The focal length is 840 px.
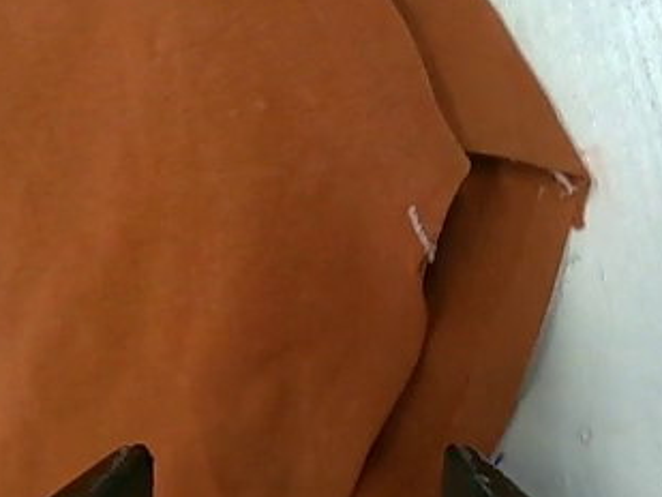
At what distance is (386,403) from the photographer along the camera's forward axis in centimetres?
16.1

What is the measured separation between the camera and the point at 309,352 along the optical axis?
0.162 m

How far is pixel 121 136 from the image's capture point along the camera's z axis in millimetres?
173

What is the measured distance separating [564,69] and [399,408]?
71 mm

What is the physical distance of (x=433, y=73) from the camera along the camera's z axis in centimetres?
16.0

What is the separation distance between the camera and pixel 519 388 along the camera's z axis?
156 millimetres

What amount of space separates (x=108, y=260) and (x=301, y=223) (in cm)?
4.2

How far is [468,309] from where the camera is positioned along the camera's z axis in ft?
0.518

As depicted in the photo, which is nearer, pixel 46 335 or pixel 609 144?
pixel 609 144

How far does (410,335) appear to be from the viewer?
0.160m

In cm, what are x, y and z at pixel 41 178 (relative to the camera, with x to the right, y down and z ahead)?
(-6.1, -1.4, 17.9)

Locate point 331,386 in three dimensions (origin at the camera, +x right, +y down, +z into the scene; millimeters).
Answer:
(0, 27, 161)

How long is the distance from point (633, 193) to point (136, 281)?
98 mm

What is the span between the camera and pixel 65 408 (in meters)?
0.177

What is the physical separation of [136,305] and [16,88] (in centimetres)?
5.3

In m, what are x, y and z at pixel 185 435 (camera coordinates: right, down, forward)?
(-0.030, 0.039, 0.169)

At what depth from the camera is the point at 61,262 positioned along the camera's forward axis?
0.583ft

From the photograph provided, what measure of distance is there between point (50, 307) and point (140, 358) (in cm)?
2.4

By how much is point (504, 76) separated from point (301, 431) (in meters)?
0.078

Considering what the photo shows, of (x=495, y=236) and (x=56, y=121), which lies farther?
(x=56, y=121)
